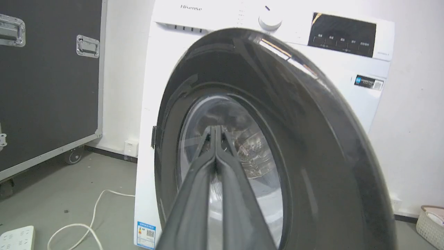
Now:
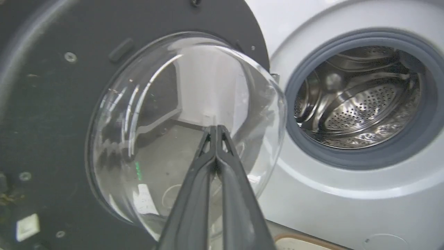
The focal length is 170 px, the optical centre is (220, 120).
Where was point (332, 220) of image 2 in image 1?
out of view
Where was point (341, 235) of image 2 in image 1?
out of view
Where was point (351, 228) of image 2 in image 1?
out of view
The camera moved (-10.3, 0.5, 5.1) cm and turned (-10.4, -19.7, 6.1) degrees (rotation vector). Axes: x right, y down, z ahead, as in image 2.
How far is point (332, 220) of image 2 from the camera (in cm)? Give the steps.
Match in image 1: out of view, so can't triangulate
Depth ≈ 51.0 cm
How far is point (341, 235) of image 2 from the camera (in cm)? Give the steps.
Match in image 1: out of view, so can't triangulate
Depth ≈ 52.1 cm
